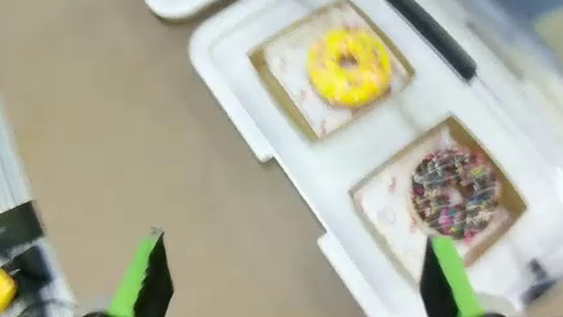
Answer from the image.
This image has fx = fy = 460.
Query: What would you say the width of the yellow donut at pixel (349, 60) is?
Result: 9.0 cm
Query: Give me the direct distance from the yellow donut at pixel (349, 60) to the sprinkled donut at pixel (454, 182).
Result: 17.2 cm
